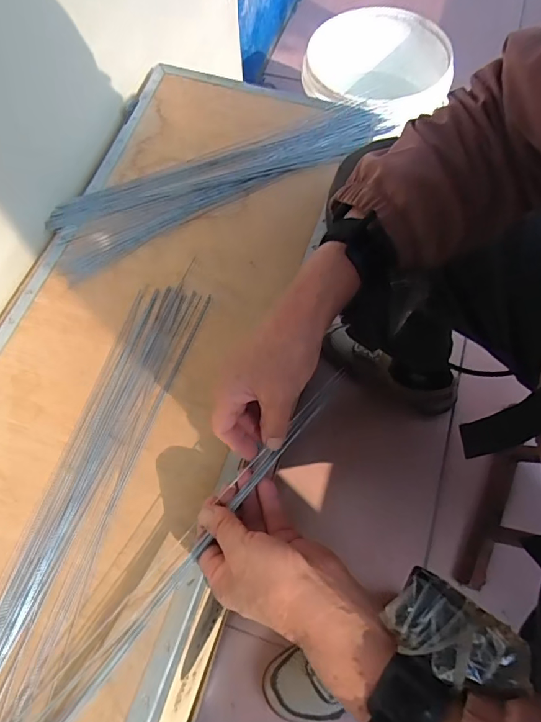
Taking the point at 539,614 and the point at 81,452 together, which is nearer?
the point at 539,614

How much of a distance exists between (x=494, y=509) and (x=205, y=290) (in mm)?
562

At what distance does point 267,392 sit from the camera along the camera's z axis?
1.177 ft

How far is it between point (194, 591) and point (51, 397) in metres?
0.24

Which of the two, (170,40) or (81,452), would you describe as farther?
(170,40)

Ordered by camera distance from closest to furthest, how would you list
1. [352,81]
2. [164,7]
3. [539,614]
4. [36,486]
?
1. [539,614]
2. [36,486]
3. [164,7]
4. [352,81]

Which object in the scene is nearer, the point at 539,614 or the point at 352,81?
the point at 539,614

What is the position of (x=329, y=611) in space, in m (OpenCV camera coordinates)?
(0.038, 0.158, 0.306)

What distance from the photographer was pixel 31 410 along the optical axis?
49.3cm

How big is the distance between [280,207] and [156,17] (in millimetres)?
425

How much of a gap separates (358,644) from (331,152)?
54.4 cm

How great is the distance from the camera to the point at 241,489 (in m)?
0.41

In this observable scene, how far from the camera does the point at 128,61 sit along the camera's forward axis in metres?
0.76

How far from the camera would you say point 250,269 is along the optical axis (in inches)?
21.72

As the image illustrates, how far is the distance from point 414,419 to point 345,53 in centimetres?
72.3

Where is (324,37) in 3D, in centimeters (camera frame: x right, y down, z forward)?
(10.1, -60.1, 89.7)

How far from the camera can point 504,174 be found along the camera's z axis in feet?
1.22

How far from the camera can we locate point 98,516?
0.45 meters

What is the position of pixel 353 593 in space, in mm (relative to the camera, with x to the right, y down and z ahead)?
(55, 154, 320)

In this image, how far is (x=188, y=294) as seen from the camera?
538 mm

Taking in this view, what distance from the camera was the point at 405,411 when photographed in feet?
2.72

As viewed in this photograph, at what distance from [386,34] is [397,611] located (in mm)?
1037

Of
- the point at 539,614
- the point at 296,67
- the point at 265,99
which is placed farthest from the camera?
the point at 296,67
